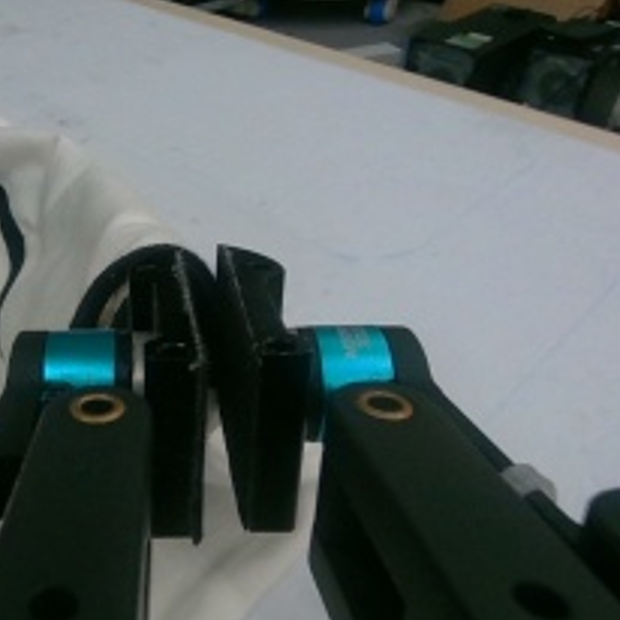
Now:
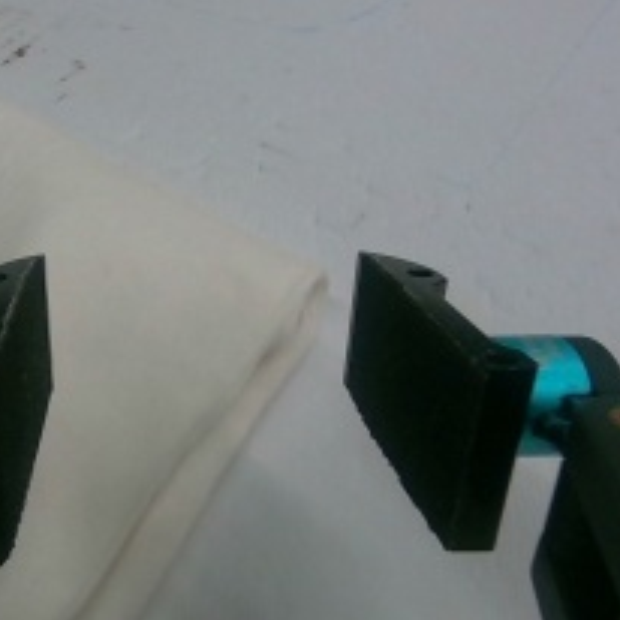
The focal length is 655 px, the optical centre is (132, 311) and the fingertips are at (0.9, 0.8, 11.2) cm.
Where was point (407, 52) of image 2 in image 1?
[434, 295]
